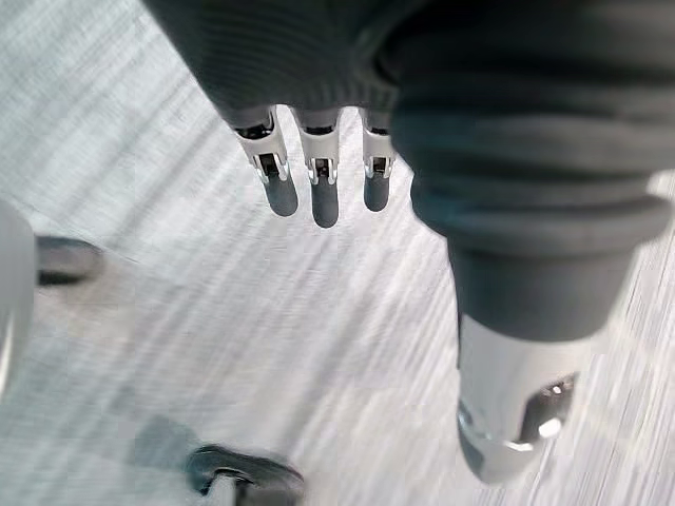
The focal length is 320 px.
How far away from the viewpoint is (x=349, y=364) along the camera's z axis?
1.742 ft

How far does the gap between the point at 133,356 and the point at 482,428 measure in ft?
1.597

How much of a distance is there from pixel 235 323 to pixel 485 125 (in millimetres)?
480

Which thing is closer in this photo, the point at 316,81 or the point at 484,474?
the point at 316,81

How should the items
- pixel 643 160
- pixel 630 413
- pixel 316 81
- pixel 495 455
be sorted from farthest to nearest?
pixel 630 413 > pixel 495 455 > pixel 316 81 > pixel 643 160

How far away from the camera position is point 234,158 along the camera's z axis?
48.5cm

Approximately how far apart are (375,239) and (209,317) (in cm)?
29.7

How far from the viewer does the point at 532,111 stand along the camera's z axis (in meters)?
0.044

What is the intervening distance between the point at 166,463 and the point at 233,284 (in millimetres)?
260

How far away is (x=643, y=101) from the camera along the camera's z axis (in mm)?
39

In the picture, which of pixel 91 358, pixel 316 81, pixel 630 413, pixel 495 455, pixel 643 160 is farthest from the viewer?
pixel 630 413

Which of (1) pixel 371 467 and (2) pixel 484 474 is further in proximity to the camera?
(1) pixel 371 467

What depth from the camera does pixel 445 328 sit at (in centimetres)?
61.0

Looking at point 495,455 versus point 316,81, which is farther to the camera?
point 495,455

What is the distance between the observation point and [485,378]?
0.204 ft

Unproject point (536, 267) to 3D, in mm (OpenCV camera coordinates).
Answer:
(30, 1, 49)

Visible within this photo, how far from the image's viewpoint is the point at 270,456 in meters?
0.480

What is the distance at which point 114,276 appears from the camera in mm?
431

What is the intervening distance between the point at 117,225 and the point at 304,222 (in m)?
0.259

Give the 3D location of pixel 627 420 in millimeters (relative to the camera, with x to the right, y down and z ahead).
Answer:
(777, 440, 862)

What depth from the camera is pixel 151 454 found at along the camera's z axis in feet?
1.412

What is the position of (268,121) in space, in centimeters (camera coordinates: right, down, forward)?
(-2.7, -4.9, 11.1)

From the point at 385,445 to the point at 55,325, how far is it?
523 mm
